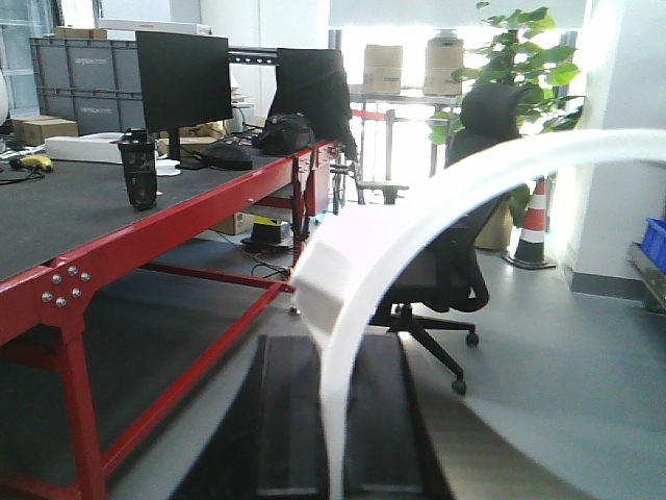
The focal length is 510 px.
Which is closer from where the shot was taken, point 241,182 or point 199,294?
point 241,182

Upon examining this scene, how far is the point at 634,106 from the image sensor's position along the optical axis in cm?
232.7

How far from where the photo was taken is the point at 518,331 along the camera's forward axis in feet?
7.509

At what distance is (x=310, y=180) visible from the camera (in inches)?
92.90

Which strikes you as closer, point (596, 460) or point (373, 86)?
point (596, 460)

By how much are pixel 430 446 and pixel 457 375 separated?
6.398 ft

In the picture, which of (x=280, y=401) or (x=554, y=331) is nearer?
(x=280, y=401)

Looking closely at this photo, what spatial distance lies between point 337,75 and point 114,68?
957 mm

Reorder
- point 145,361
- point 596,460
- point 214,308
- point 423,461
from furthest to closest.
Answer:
1. point 214,308
2. point 145,361
3. point 596,460
4. point 423,461

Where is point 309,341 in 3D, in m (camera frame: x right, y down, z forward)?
(-0.004, 0.021, 0.103)

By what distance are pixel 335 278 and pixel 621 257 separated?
280.9 centimetres

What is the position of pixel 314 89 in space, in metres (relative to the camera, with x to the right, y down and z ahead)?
(-0.078, -0.685, 2.419)

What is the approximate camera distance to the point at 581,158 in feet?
0.269

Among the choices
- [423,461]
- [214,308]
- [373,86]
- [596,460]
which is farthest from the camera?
[373,86]

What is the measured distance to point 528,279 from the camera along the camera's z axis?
9.213 ft

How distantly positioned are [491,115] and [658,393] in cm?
118.0

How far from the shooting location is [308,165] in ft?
7.514

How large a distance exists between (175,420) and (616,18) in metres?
2.486

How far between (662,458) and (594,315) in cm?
93.7

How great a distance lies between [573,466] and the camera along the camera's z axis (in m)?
1.562

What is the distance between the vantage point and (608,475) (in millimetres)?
1529

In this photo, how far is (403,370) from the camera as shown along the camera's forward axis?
9.7 cm

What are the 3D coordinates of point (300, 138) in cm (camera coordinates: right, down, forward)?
(-13.6, -42.4, 224.8)
